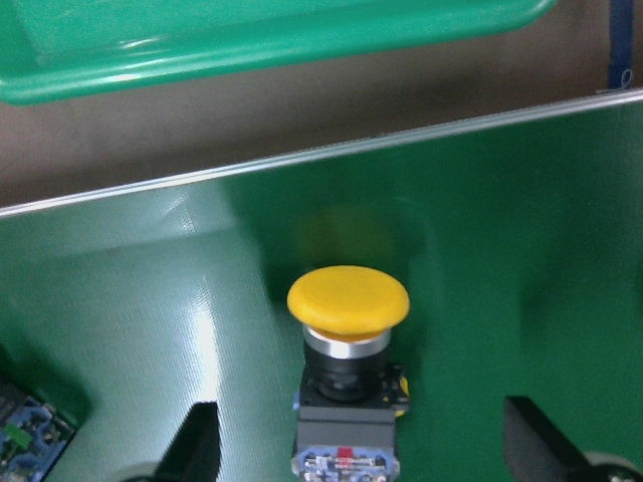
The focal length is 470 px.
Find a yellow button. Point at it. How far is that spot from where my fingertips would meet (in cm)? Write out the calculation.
Where the fingertips would meet: pixel (357, 409), depth ≈ 16.0 cm
Yellow button: pixel (356, 301), depth ≈ 15.0 cm
Ahead = object depth − fingertip depth = 15.0 − 16.0 = -1.0 cm
Right of the fingertips ≈ -0.1 cm
Down from the fingertips ≈ -3.8 cm
Straight-line distance = √(ahead² + right² + down²) = √((-1.0)² + (-0.1)² + (-3.8)²) = 3.9 cm
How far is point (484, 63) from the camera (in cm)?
20.8
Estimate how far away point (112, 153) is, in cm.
22.4
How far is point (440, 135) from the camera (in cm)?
15.2
